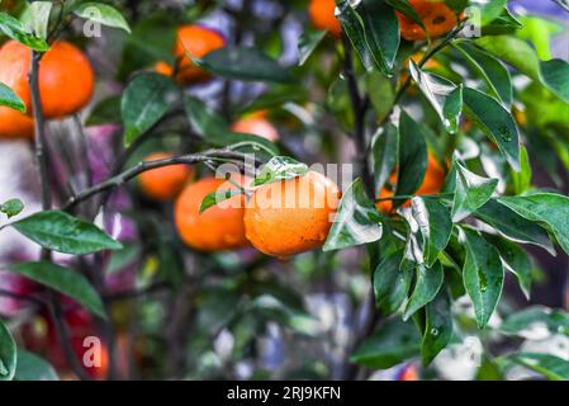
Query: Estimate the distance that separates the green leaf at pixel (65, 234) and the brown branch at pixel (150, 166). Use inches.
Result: 2.8 inches
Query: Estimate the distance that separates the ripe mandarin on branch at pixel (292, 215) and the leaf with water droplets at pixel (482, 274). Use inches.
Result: 4.2 inches
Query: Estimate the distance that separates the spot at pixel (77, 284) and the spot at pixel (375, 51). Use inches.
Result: 10.4 inches
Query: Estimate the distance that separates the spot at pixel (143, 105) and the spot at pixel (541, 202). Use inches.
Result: 10.8 inches
